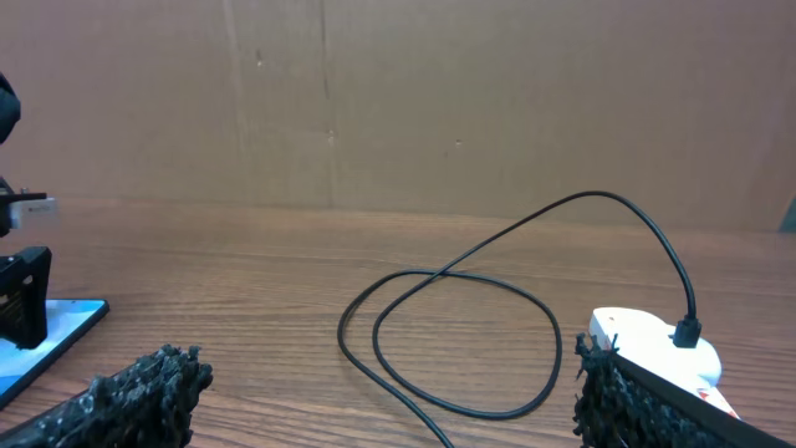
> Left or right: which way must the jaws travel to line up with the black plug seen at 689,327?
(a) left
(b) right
(b)
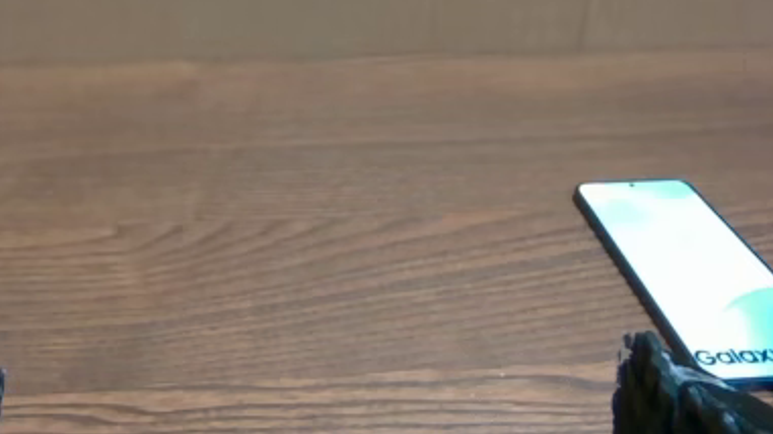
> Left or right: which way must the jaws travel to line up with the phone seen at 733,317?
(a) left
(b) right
(b)
